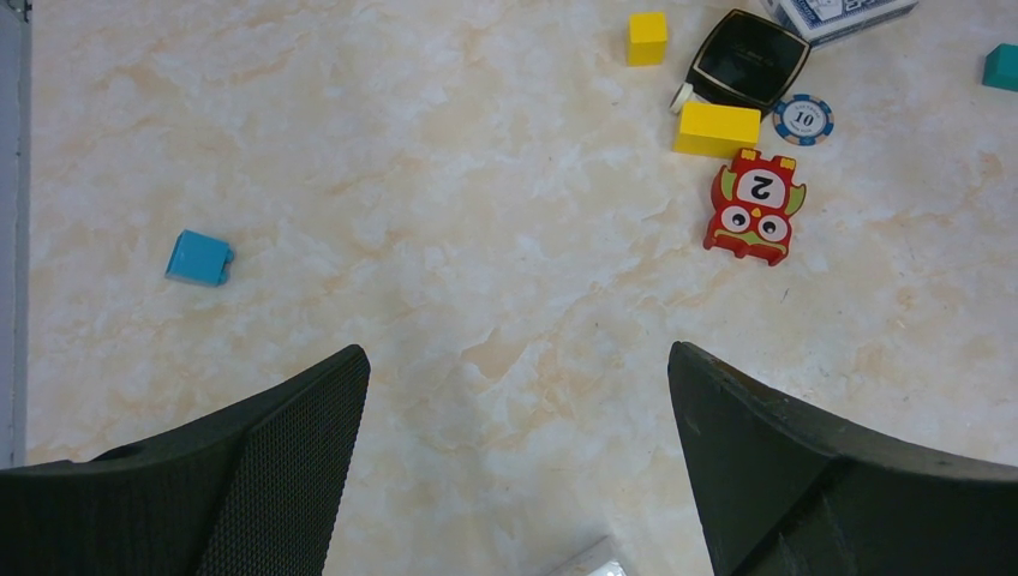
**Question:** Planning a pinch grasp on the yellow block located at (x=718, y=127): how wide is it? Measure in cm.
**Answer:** That'd be about 3.2 cm.

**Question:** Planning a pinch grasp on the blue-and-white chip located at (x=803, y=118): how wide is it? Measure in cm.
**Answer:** That'd be about 4.2 cm.

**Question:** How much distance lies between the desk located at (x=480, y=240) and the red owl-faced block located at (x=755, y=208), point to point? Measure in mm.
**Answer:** 180 mm or so.

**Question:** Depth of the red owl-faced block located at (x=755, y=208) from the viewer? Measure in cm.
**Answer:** The red owl-faced block located at (x=755, y=208) sits about 32.8 cm away.

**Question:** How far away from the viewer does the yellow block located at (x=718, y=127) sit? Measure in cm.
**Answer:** 33.9 cm from the camera.

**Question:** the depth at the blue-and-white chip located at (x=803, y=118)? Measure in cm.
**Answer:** Somewhere near 35.9 cm.

